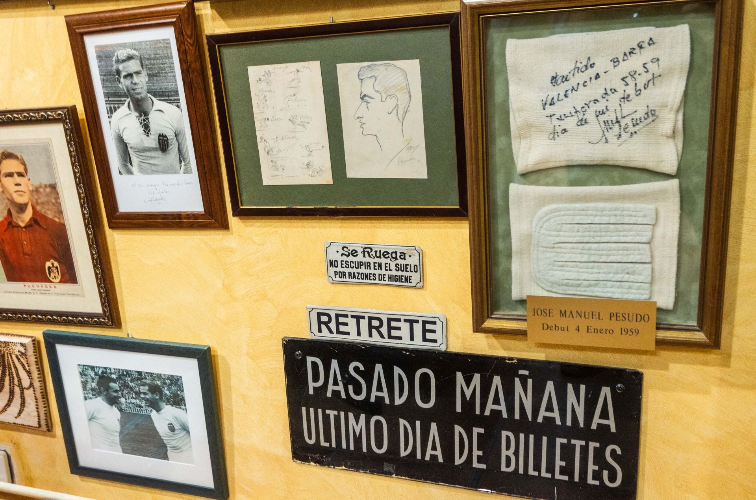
Taking depth into account, what's the distance between the black and white photo of footballer at (144, 108) and the dark wood frame at (327, 32)? Tell me briefly. -> Roughly 287 mm.
Taking depth into account, what's the distance between the green matting board at (328, 58) and the white wool cuff at (599, 98)? Tell me briefly. -> Roughly 343 mm.
Taking depth into account, what's the distance between pixel (357, 400) and pixel (352, 214)? Tell me briefly. -> Roughly 275 mm.
Taking depth into account, what's the distance between pixel (56, 120) and pixel (44, 424)? Tell me briefly. -> Roughly 517 mm.
Need depth of the green matting board at (328, 58) from the camera. Tell me briefly. -> Around 1027 mm.
How far into the scene is the black and white photo of footballer at (144, 108), counting from the camera? Tell me briefly. -> Somewhere near 1108 mm.
Less than 2000 mm between the lens and the dark wood frame at (327, 32)? -> yes
